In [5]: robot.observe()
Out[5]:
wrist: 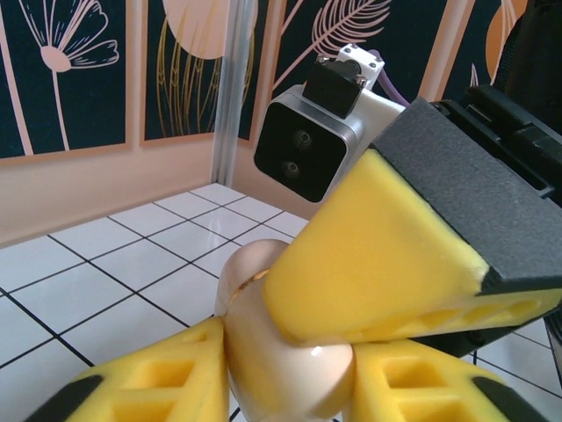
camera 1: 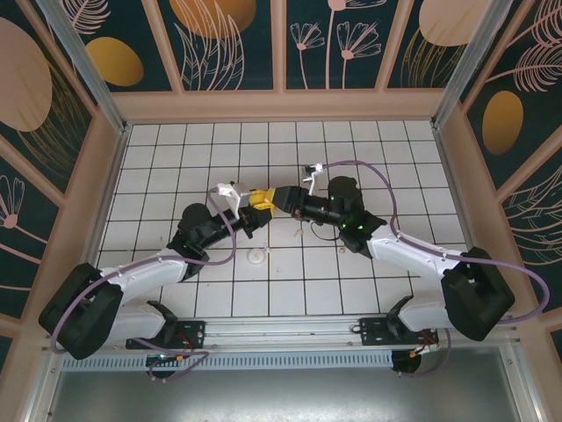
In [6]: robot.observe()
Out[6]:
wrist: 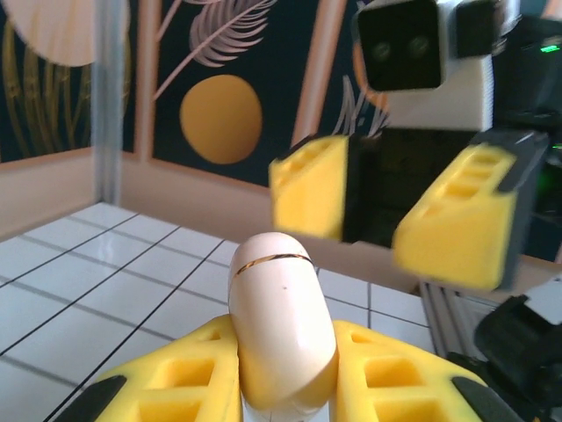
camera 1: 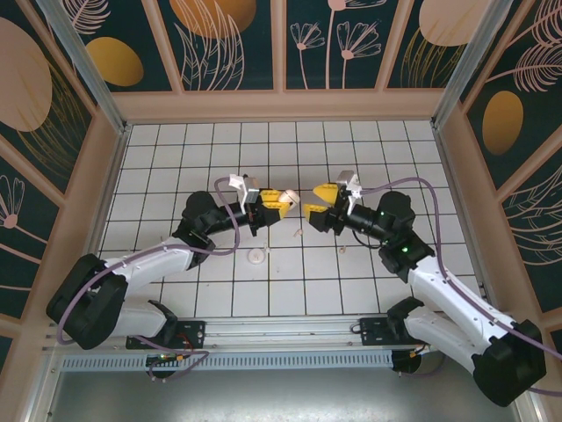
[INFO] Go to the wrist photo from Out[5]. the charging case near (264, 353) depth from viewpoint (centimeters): 6.8
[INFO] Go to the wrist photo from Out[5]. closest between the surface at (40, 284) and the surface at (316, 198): surface at (316, 198)
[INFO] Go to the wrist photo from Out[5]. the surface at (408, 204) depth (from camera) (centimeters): 6.4
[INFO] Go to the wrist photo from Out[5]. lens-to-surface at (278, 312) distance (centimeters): 6.9
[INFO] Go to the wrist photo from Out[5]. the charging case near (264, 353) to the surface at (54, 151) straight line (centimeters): 59.2
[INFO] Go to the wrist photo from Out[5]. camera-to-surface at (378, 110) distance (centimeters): 14.9
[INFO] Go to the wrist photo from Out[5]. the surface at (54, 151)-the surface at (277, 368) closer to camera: surface at (277, 368)
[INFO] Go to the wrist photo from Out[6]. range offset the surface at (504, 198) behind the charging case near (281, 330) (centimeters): 3.7
